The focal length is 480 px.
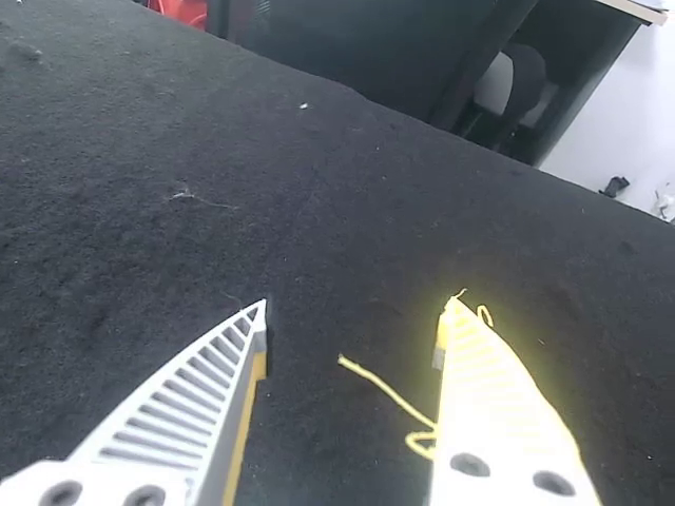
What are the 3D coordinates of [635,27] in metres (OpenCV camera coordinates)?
(0.975, -0.690, 1.501)

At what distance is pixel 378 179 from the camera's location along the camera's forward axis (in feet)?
1.138

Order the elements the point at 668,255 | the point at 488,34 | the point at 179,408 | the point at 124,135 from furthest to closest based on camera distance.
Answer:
the point at 488,34 > the point at 668,255 > the point at 124,135 > the point at 179,408

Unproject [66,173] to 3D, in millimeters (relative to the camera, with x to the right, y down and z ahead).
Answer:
(-146, -42, 273)

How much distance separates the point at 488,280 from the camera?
1.002 feet

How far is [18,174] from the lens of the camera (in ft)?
0.866

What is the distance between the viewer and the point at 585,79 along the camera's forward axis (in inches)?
64.39

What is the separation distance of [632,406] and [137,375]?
0.258 metres

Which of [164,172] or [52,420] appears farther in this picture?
[164,172]

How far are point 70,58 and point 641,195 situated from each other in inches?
79.55

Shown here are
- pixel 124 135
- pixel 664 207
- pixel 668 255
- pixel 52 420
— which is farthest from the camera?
pixel 664 207

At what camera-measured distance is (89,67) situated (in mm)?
349

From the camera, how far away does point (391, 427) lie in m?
0.220

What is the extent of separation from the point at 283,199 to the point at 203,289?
0.088 metres

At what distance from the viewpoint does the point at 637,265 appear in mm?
361

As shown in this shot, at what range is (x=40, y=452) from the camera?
0.575ft

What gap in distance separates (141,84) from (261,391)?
250mm

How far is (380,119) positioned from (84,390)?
30.5cm

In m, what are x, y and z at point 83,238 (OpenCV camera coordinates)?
(-0.122, -0.005, 0.245)

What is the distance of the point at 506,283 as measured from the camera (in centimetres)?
30.9

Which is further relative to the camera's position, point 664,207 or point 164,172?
point 664,207

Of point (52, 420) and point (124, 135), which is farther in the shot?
point (124, 135)

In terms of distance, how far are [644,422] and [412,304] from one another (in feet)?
0.452
